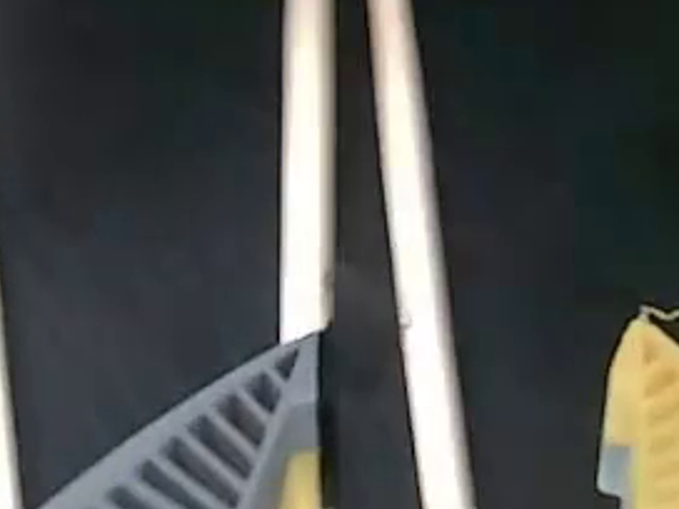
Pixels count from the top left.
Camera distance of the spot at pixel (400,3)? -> 17 cm
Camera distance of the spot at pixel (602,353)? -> 18 cm
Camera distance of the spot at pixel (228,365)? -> 19 cm
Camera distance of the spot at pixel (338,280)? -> 18 cm
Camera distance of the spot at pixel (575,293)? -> 18 cm
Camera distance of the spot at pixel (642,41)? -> 17 cm
